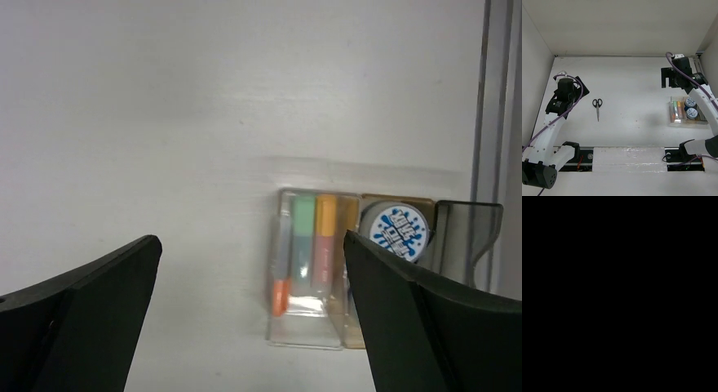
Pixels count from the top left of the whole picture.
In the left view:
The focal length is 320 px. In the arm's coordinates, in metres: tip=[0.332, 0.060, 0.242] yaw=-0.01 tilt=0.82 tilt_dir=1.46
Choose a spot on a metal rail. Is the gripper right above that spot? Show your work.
Metal rail: at (481, 98)
Spot straight below the gripper: (238, 203)
Error right in the picture ≈ 0.299 m
Error up in the picture ≈ 0.123 m
Picture right, in the arm's axes = (cos(yaw), sin(yaw)) = (cos(-0.01), sin(-0.01)) = (1.000, -0.010)
Picture up, in the arm's axes = (-sin(yaw), cos(yaw)) = (0.010, 1.000)
Move = error right × picture right + error up × picture up = 0.299 × (1.000, -0.010) + 0.123 × (0.010, 1.000) = (0.300, 0.120) m
Target = tip + move = (0.332, 0.060) + (0.300, 0.120) = (0.632, 0.180) m
Distance to move = √(0.300² + 0.120²) = 0.323 m
Lined up (within 0.02 m)? 0.323 ≥ 0.02, so no
